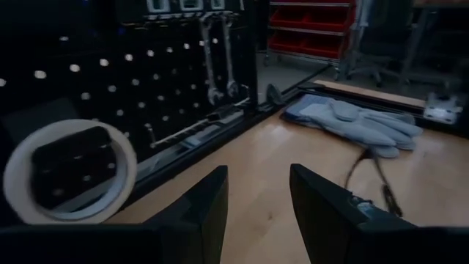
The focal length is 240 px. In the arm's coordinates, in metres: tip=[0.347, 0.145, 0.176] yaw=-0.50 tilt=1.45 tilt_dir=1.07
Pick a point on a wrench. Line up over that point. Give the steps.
Wrench: pixel (215, 94)
Where the gripper would land: below the picture
Error right in the picture ≈ -0.044 m
Error up in the picture ≈ 0.312 m
Picture right, in the arm's axes = (cos(yaw), sin(yaw)) = (cos(-0.50), sin(-0.50)) = (0.878, -0.479)
Picture up, in the arm's axes = (-sin(yaw), cos(yaw)) = (0.479, 0.878)
Move = error right * picture right + error up * picture up = -0.044 * (0.878, -0.479) + 0.312 * (0.479, 0.878) = (0.111, 0.295) m
New position = tip + move = (0.347, 0.145) + (0.111, 0.295) = (0.458, 0.440) m
Distance to move = sqrt(0.111^2 + 0.295^2) = 0.315 m
Lined up already (within 0.02 m)? 0.315 >= 0.02, so no
